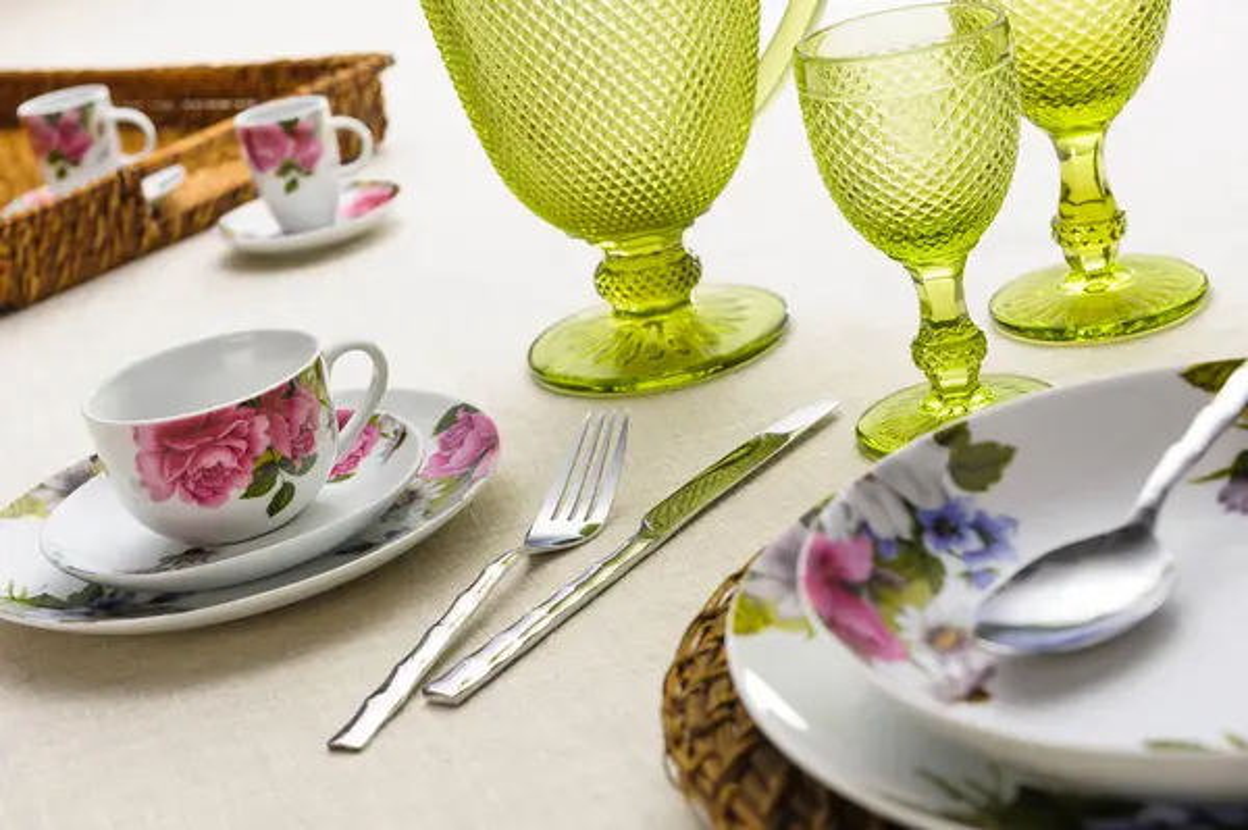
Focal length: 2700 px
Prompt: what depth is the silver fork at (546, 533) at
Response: 1024 millimeters

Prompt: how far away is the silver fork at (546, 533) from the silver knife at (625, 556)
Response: 46 millimeters

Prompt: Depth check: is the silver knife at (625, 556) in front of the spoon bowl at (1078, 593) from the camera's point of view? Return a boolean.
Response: false

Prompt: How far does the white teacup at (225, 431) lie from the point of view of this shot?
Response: 1014 millimeters

